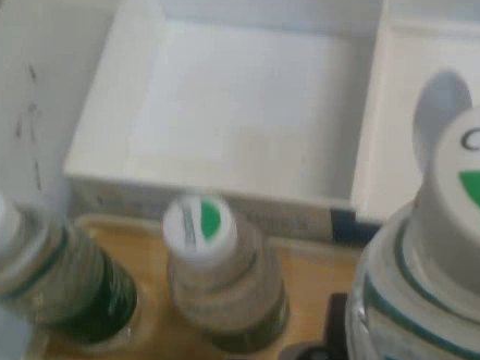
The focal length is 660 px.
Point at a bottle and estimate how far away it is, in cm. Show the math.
Pixel: (32, 261)
Edge pixels: (23, 316), (68, 225)
Size in pixels = sqrt((68 - 23)^2 + (316 - 225)^2) = 102 px
Physical size: about 5.5 cm
Depth = focal length * physical size / size in pixels = 660 * 5.5 / 102 = 35.6 cm
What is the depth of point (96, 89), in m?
0.463
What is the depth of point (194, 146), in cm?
52.8
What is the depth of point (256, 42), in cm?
56.5
